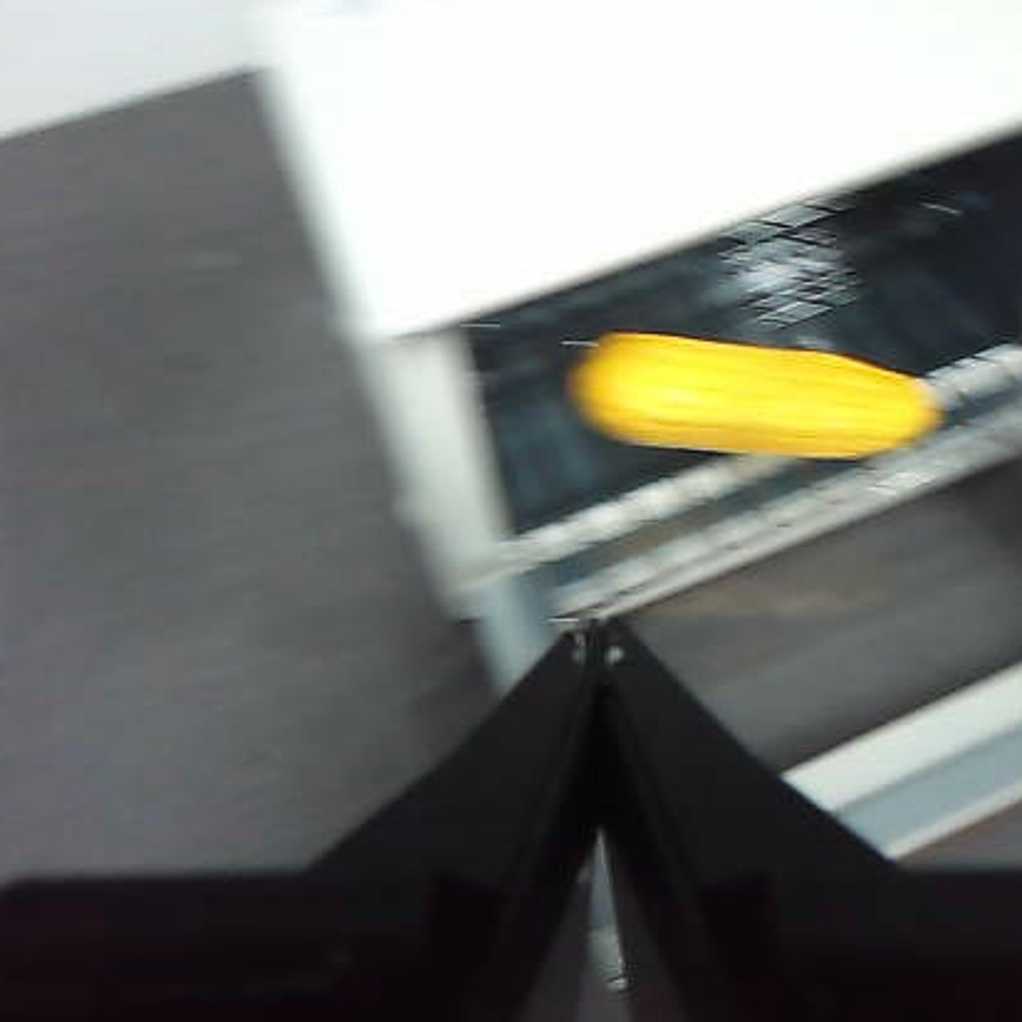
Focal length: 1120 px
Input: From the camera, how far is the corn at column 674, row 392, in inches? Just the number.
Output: 16.3
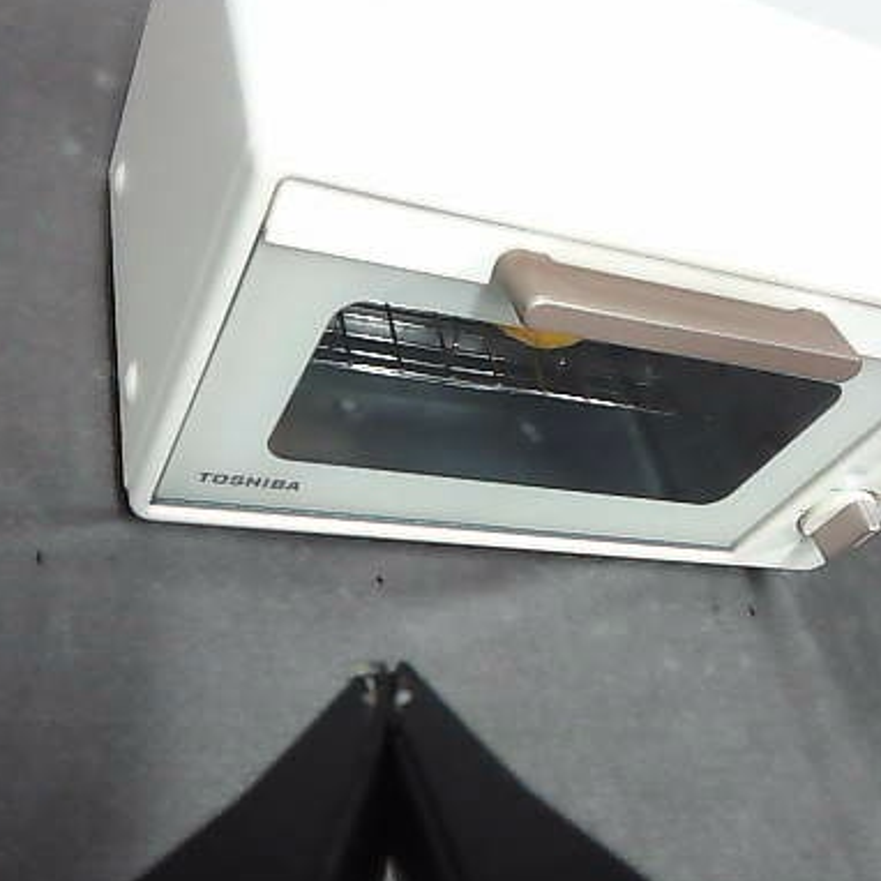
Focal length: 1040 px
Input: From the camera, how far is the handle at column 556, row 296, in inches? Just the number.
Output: 12.1
